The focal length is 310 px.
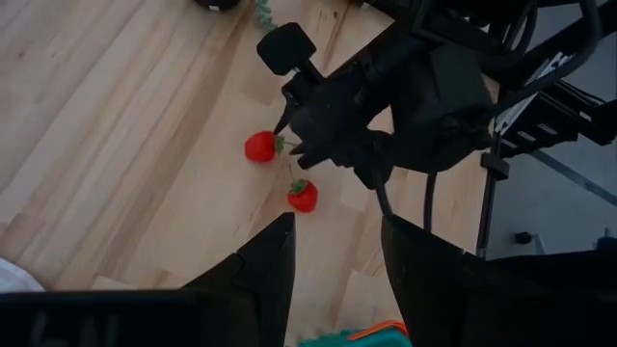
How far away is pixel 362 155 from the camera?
1.028 feet

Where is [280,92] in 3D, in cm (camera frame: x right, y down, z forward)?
(-4.4, -12.2, 45.0)

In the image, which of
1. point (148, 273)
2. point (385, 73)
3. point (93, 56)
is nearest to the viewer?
point (385, 73)

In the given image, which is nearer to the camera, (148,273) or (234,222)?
(148,273)

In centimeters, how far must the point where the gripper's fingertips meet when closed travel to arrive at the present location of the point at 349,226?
33.0

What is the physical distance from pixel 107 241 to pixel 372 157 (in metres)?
0.30

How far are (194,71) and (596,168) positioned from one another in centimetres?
266.1

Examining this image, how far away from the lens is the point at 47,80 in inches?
13.99

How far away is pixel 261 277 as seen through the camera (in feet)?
0.21

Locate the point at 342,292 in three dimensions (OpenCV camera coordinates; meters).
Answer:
(0.042, 0.151, 0.407)

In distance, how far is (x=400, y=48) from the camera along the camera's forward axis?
0.798 feet

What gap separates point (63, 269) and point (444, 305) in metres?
0.38

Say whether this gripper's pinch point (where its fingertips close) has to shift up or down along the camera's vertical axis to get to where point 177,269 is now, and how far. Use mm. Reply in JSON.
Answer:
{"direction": "down", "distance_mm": 86}

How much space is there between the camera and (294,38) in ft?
0.98

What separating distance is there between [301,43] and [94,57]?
0.27 meters

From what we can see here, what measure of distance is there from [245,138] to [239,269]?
0.36 meters

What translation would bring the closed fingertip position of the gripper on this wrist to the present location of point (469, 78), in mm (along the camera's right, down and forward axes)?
(93, -82, 90)

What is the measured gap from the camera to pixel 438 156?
0.23 m

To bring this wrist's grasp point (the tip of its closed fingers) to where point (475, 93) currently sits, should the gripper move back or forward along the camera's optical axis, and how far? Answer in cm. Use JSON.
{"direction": "forward", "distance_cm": 8.4}

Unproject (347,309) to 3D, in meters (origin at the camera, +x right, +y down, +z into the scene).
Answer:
(0.048, 0.173, 0.403)

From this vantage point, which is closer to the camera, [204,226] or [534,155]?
[204,226]

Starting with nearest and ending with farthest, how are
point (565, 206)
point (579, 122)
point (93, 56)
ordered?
1. point (93, 56)
2. point (579, 122)
3. point (565, 206)

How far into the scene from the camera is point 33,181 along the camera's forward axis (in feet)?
1.07

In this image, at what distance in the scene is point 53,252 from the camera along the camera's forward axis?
12.52 inches

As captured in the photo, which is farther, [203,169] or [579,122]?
[579,122]

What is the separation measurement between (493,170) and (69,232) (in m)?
0.62

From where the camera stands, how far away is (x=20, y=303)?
0.03m
